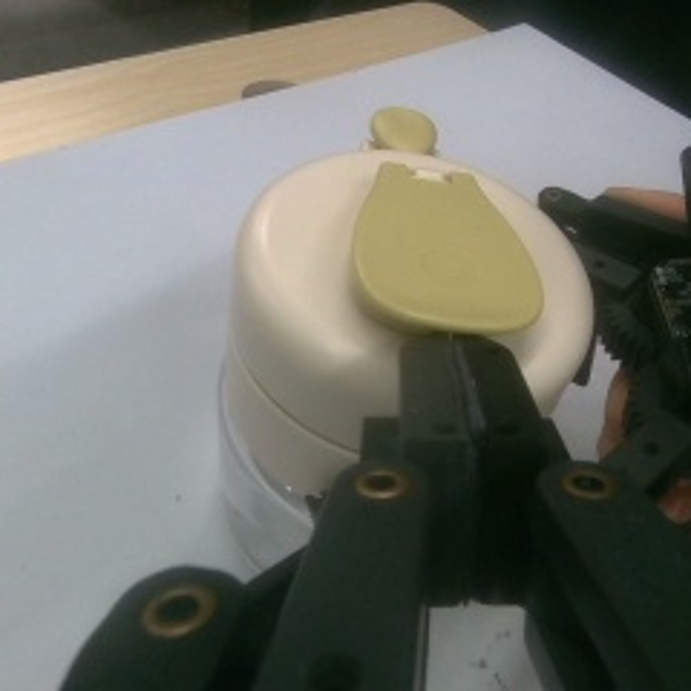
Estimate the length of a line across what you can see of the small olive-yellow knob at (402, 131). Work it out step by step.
Real span ~ 1.8 cm
Edge pixels: (369, 131), (436, 131)
Span in pixels = 436 - 369 = 67 px
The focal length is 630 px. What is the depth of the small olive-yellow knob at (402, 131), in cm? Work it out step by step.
Distance from the camera = focal length * real span / span in pixels = 630 * 1.8 / 67 = 16.9 cm
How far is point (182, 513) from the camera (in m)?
0.202
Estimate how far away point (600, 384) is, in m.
0.276
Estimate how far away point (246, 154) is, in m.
0.334
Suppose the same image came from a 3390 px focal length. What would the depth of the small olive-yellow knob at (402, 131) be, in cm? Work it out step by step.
Distance from the camera = focal length * real span / span in pixels = 3390 * 1.8 / 67 = 91.1 cm
